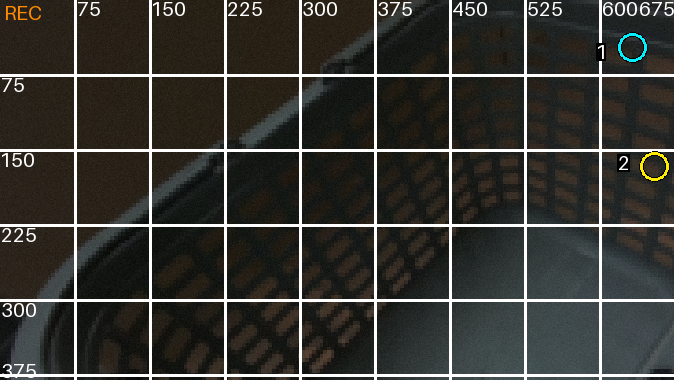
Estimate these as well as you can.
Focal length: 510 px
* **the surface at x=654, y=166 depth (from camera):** 401 millimetres.
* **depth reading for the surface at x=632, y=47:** 336 millimetres.
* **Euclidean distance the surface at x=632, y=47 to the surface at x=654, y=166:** 120 millimetres.
